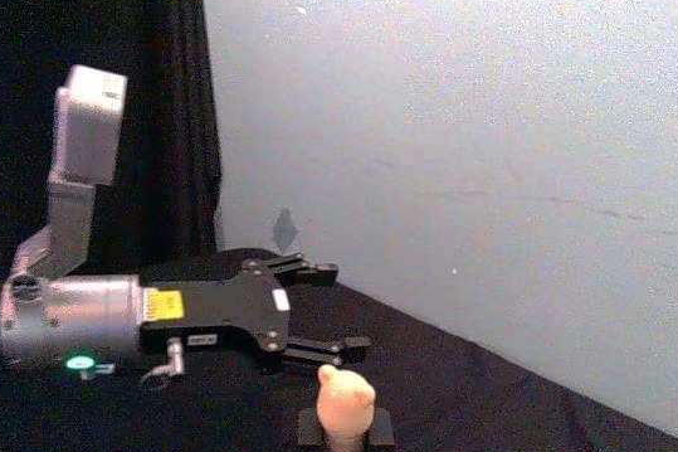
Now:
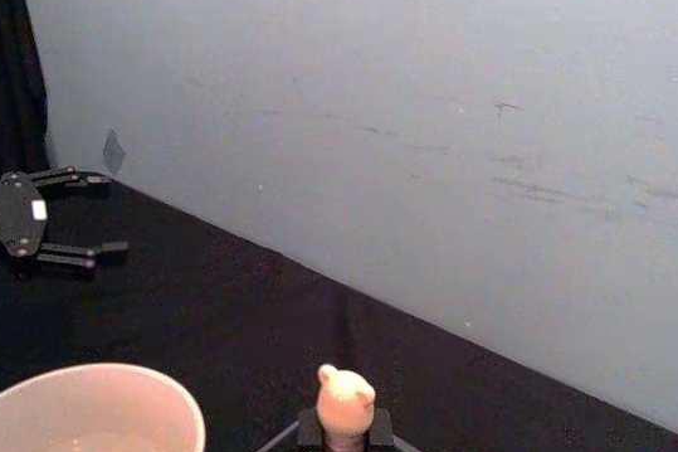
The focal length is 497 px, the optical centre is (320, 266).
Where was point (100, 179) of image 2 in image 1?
[327, 266]
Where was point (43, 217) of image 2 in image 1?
[286, 308]
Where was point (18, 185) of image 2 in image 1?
[257, 273]
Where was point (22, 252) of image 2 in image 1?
[272, 346]
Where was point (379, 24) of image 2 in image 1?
[625, 100]
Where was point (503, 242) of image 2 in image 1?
out of view
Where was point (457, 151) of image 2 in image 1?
out of view
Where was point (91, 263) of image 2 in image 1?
[337, 360]
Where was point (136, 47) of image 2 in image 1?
[321, 131]
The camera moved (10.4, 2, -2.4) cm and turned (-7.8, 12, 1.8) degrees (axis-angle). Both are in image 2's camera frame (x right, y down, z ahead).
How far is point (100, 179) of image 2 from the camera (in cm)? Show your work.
Same point in image 1: (327, 266)
Lens distortion: small
Without the rotation = (327, 266) rotated by (7.8, -12, -1.8) degrees = (220, 198)
Parallax in x = 220 - 100 = 120 px
Pixels from centre = 220 - 320 = -100 px
Depth = (focal length × move right - pixels from centre × move ahead) / parallax = (497 × 10.4 - (-100) × (-2.4)) / 120 = (5168.8 - 240) / 120 = 4928.8 / 120 = 41.1 cm
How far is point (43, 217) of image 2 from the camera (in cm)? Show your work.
Same point in image 1: (286, 308)
Lens distortion: small
Without the rotation = (286, 308) rotated by (7.8, -12, -1.8) degrees = (179, 243)
Parallax in x = 179 - 43 = 136 px
Pixels from centre = 179 - 320 = -141 px
Depth = (focal length × move right - pixels from centre × move ahead) / parallax = (497 × 10.4 - (-141) × (-2.4)) / 136 = (5168.8 - 338.4) / 136 = 4830.4 / 136 = 35.5 cm
